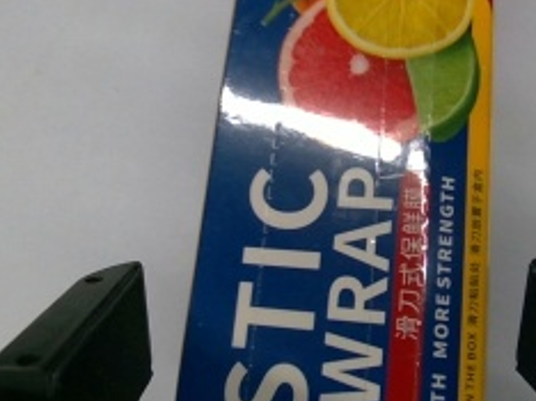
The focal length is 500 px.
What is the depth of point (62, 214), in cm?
15.6
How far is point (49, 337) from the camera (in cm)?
6.7
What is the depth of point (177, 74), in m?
0.164
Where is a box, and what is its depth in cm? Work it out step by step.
Location: (330, 397)
Edges: (199, 251), (485, 258)
Size in the image = sqrt((485 - 199)^2 + (258 - 251)^2) = 286 px
Real size: about 5.2 cm
Depth = focal length * real size / size in the image = 500 * 5.2 / 286 = 9.1 cm
